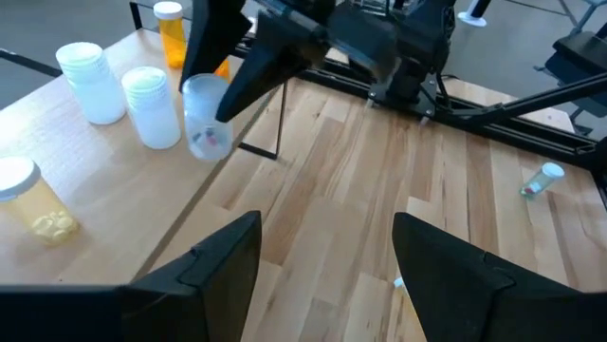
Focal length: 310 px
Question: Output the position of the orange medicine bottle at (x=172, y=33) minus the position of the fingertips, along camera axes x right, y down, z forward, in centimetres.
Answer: (-14.8, -16.3, 20.6)

